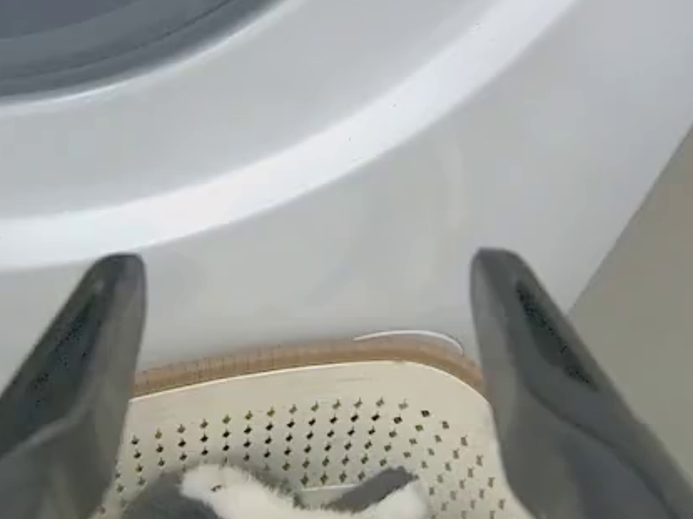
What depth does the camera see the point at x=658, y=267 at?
703 millimeters

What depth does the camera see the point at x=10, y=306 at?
368 millimeters

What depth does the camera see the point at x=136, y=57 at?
293 millimeters

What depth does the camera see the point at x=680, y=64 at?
324 millimeters

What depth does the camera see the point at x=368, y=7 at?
297 millimeters

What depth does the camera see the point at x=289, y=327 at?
429 millimeters

